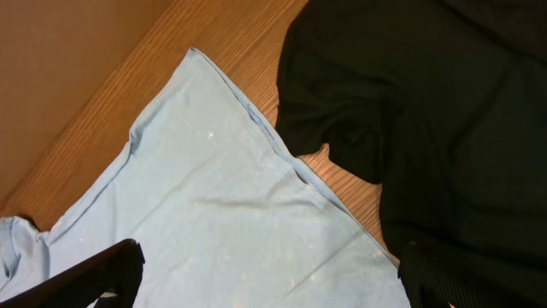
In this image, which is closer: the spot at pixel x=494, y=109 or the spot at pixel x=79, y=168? spot at pixel x=494, y=109
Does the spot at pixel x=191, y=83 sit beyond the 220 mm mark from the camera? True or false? true
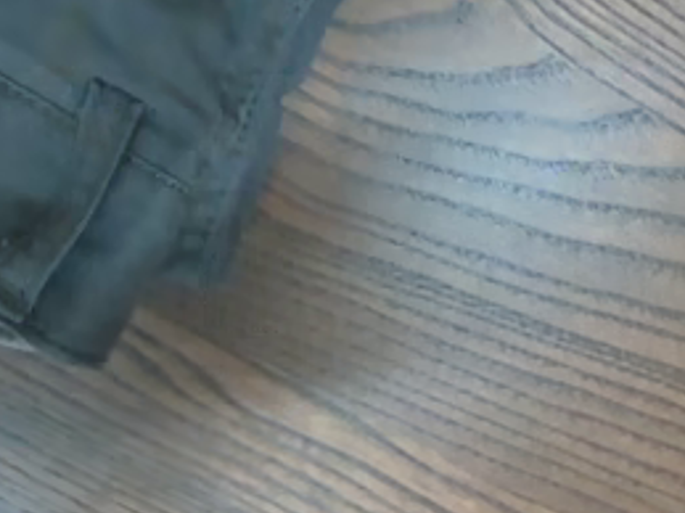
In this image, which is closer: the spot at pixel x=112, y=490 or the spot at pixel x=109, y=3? spot at pixel x=109, y=3
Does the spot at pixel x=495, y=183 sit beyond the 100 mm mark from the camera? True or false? true
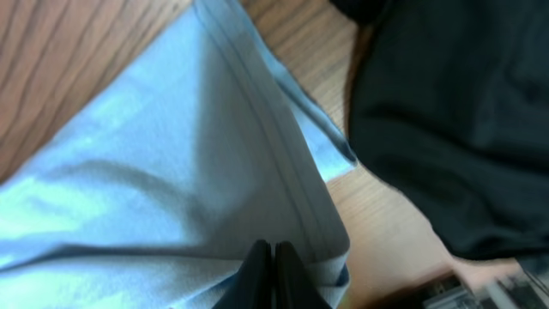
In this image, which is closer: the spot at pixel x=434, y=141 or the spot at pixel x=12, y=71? spot at pixel x=12, y=71
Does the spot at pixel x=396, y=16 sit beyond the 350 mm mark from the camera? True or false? false
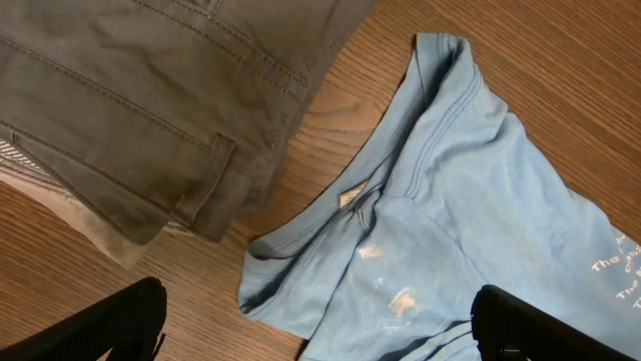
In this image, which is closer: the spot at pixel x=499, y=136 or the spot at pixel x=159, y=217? spot at pixel x=159, y=217
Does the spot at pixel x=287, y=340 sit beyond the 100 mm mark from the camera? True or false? true
